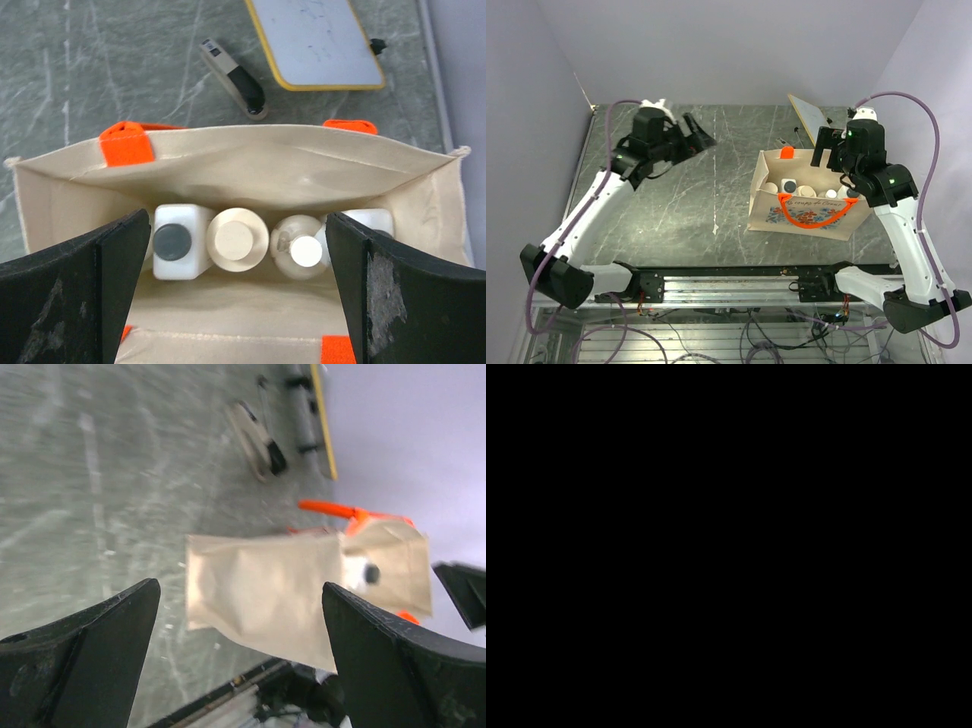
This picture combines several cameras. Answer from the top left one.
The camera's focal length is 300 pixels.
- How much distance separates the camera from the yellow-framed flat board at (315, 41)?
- 38.8 centimeters
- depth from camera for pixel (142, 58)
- 50.8 centimeters
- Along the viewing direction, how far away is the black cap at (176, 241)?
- 28.0 centimeters
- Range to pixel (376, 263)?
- 9.5 centimeters
